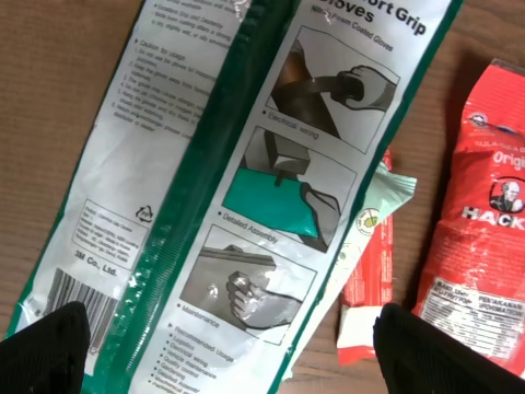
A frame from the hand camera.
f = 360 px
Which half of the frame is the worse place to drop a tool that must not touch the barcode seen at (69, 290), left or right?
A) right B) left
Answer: B
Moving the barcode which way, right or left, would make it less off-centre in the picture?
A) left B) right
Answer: B
